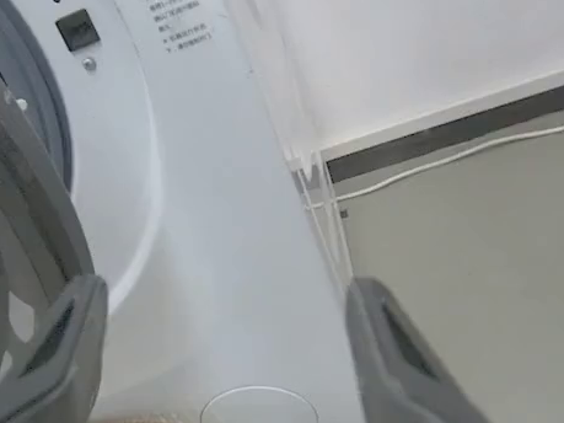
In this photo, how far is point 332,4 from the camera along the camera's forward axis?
0.911 m

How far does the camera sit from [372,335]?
0.313 ft

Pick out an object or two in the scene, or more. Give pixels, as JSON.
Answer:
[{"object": "door", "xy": [5, 155]}]

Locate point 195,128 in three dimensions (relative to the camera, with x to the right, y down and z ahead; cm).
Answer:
(-5.9, -5.6, 40.5)

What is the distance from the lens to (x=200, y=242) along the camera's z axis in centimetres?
45.6

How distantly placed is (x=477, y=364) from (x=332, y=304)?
0.266 metres

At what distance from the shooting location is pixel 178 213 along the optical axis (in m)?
0.441

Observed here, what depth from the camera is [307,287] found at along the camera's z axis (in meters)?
0.484

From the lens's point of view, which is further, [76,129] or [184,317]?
[184,317]

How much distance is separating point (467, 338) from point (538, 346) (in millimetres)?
74

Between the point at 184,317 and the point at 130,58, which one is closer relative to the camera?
the point at 130,58

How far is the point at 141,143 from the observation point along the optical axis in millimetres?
429

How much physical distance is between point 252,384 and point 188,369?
6.1 centimetres

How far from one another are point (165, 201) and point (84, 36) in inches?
4.87

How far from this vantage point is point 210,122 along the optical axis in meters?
0.404

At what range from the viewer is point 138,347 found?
514 mm

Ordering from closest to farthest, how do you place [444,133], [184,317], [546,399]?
[184,317] → [546,399] → [444,133]

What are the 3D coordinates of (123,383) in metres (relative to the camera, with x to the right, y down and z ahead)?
(-0.148, 0.159, 0.537)
